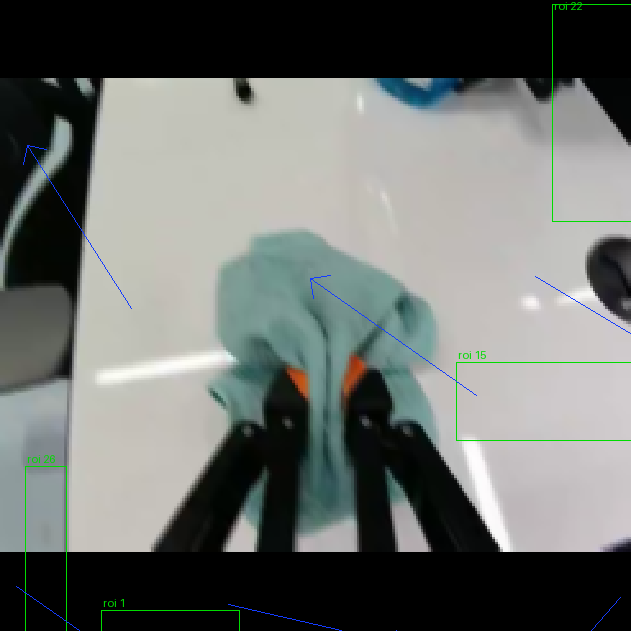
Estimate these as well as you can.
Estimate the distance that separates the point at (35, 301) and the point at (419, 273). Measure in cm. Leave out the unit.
35.0

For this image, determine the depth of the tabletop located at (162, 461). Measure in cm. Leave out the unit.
19.8

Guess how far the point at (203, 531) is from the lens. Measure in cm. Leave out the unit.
8.6

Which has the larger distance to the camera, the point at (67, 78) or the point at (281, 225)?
point at (67, 78)

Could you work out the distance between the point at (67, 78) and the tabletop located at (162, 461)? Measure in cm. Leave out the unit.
74.3

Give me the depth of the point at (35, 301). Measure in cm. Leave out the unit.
24.3

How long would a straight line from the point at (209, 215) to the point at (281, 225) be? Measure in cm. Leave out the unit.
7.3

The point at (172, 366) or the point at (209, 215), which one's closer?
point at (172, 366)

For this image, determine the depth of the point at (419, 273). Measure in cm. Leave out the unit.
23.6

